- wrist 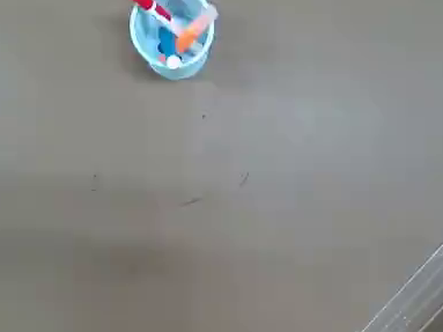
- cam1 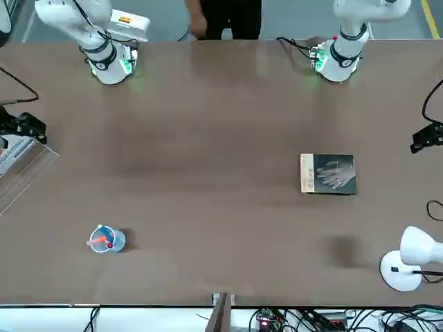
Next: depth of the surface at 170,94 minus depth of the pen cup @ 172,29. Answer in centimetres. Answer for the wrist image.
7.7 cm
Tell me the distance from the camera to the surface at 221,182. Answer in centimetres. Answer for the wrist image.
59.5 cm
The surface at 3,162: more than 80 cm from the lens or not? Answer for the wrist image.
Nope
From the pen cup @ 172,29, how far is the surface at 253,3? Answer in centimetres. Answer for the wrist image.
13.6 cm
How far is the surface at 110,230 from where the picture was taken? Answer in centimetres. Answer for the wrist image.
59.4 cm
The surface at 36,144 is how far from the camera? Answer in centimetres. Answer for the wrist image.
58.8 cm
